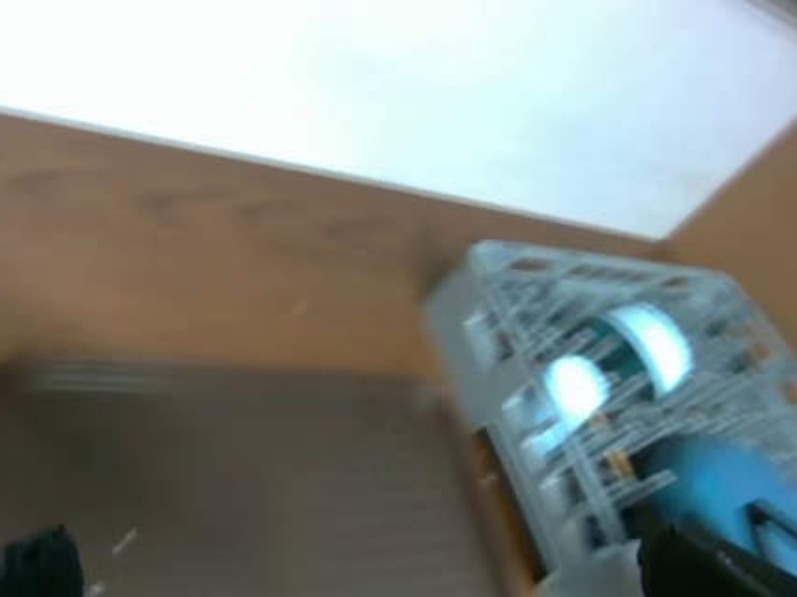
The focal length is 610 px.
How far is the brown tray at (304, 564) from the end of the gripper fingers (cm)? Roughly 38.1 cm.
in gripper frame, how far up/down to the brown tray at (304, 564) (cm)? Down 27.7 cm.
